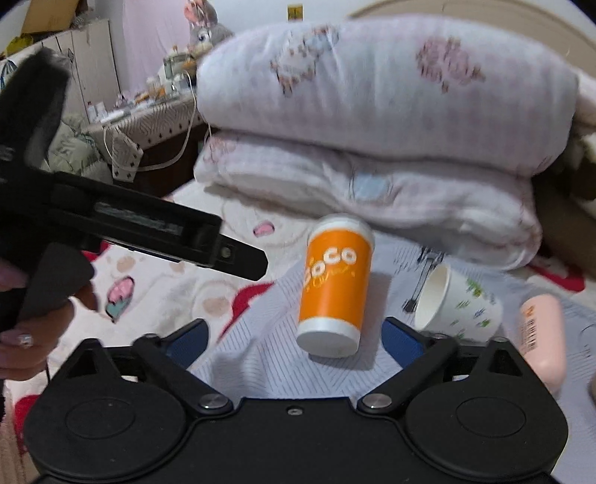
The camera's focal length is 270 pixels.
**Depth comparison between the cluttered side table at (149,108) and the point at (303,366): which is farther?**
Probably the cluttered side table at (149,108).

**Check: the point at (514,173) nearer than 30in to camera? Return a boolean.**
True

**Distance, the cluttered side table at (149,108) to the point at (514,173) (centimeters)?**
I get 119.4cm.

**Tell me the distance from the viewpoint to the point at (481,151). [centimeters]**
That's 27.6cm.

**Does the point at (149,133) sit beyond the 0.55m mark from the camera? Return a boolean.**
True

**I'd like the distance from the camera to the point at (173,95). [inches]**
It's 39.5in away.

